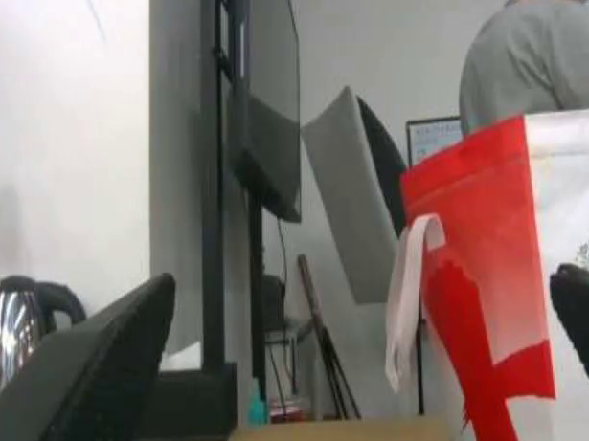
The z-distance from the camera to the spot at (503, 372) is 13 in.
The front-to-back separation from the spot at (345, 169) back to the spot at (433, 35) is 40 in.
From the lens, the spot at (112, 150) is about 39 in away.
